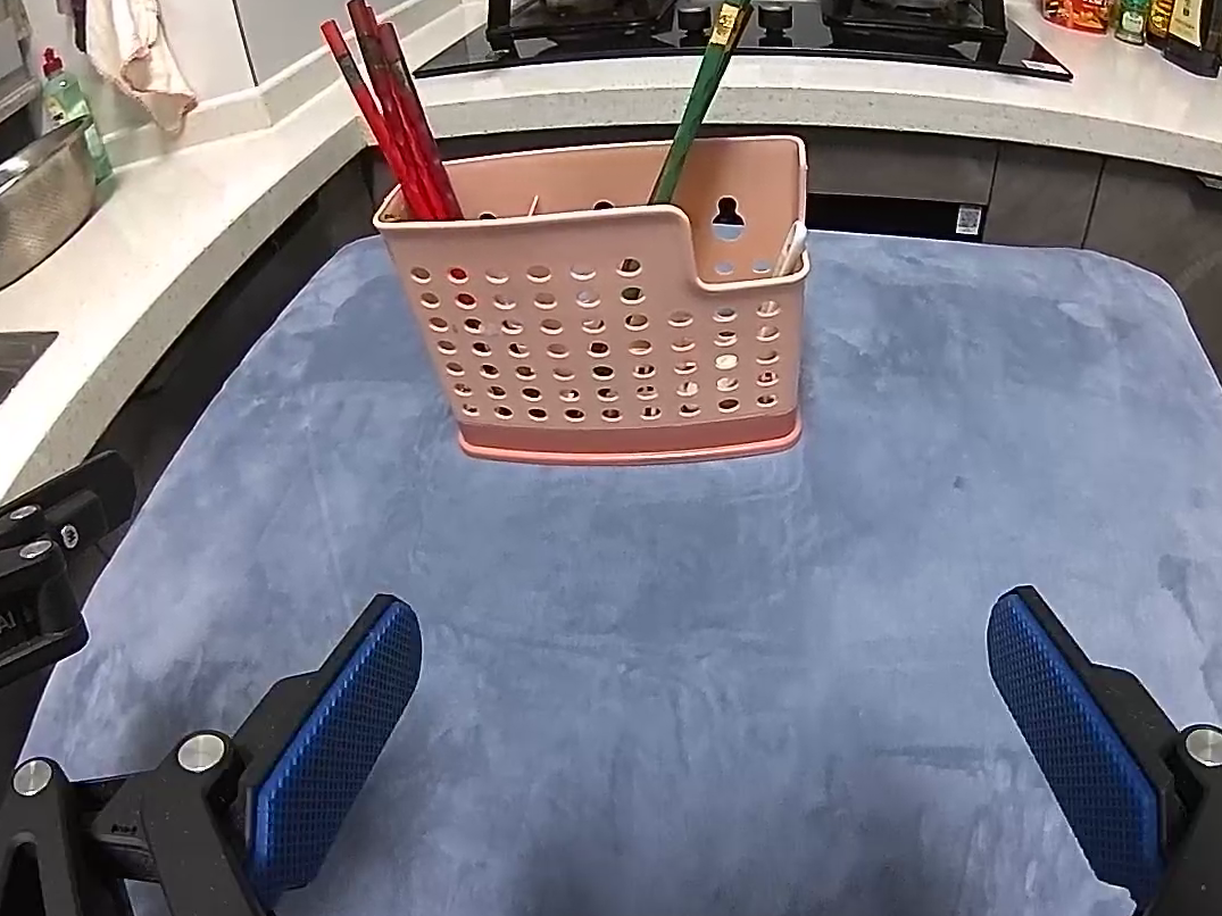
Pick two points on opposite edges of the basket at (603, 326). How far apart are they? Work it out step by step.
True size ≈ 15.8 cm
Edge pixels: (587, 147), (608, 462)
Size in pixels = √((608 − 587)² + (462 − 147)²) = 316 px
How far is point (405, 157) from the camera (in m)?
0.292
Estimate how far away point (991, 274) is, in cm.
46.8
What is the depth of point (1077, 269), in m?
0.472
